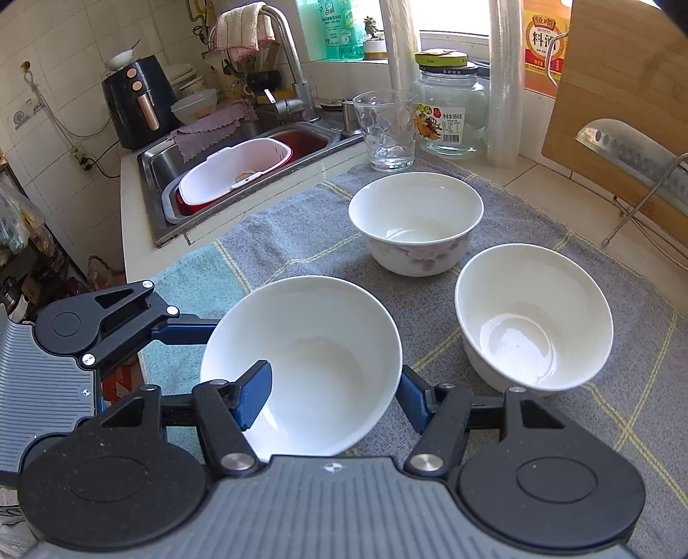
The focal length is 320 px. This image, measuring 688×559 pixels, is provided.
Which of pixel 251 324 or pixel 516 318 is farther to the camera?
pixel 516 318

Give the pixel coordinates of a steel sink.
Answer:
[241, 142]

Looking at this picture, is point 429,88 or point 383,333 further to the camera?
point 429,88

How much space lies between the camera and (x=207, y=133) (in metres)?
0.843

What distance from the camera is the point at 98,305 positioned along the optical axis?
0.137 metres

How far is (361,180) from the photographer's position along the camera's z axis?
38.1cm

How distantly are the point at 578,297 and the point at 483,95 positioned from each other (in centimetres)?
32.1

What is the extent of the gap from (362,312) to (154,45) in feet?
6.148

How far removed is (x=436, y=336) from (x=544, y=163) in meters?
0.355

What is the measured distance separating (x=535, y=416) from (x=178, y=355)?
24.7 centimetres

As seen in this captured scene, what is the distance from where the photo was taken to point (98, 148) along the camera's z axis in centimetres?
117.5

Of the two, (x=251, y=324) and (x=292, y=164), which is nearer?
(x=251, y=324)

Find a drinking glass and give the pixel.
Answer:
(389, 129)

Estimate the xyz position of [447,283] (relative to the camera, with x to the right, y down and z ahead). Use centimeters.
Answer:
(9.2, -0.8, 24.7)

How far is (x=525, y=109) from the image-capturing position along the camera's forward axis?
1.093ft

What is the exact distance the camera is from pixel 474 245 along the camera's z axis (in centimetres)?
27.4

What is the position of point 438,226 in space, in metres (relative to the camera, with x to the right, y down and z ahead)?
(0.097, -0.061, 0.278)

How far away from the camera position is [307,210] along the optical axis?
0.354m

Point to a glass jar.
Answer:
(451,112)

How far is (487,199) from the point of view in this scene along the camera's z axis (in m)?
0.320
